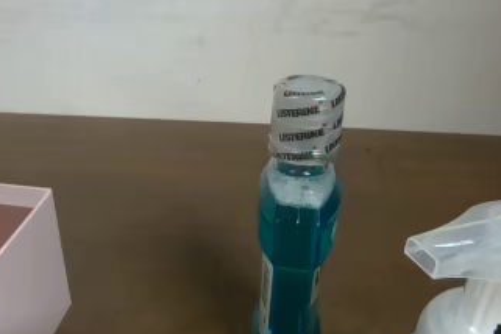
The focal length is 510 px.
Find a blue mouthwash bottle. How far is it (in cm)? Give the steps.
Position in the image: (298, 181)
Edges: (260, 239), (332, 242)
Span in the image = √((332 - 260)² + (242 - 239)²) = 72 px
Physical span ≈ 3.2 cm
Distance from the camera = focal length × physical span / span in the image = 510 × 3.2 / 72 = 22.7 cm
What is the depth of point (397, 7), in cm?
53.5
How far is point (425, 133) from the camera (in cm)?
60.2
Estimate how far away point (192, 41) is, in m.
0.579
